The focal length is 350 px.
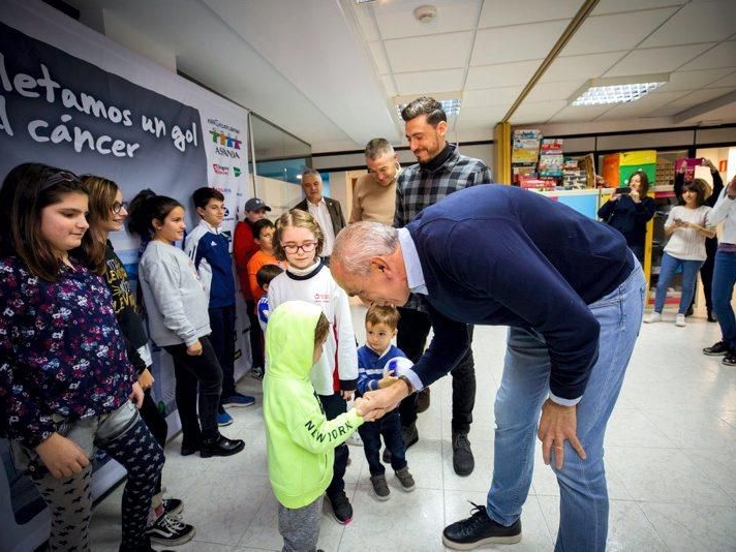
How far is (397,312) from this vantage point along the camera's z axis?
1.83m

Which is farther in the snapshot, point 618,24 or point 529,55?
point 529,55

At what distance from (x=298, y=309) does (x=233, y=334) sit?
1.79 m

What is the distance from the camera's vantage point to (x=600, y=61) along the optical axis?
361 cm

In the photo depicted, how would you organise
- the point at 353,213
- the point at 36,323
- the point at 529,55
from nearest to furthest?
the point at 36,323 → the point at 353,213 → the point at 529,55

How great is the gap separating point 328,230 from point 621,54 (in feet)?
11.5

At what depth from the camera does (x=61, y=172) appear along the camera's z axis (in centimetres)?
110

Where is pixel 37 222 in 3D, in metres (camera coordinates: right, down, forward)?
(-0.98, -0.16, 1.05)

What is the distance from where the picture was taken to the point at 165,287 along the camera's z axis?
1879 mm

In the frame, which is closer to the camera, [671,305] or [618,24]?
[618,24]

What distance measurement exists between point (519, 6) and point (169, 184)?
277 cm

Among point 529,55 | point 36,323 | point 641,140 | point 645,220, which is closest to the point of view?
point 36,323

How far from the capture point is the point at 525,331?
1.20m

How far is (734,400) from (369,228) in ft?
9.99

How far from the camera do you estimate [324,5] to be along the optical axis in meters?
2.13

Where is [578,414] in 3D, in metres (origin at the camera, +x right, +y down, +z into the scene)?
(0.60, 0.40, 1.01)

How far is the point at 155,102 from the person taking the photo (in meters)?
2.22

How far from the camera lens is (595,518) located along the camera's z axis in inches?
40.6

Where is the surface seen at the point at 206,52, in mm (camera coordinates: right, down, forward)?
(-1247, -1723, 2729)

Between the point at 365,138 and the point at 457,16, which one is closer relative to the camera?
the point at 457,16

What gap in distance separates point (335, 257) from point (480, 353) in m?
2.93

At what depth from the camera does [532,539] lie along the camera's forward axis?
57.2 inches

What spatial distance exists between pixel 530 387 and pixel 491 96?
14.8 ft
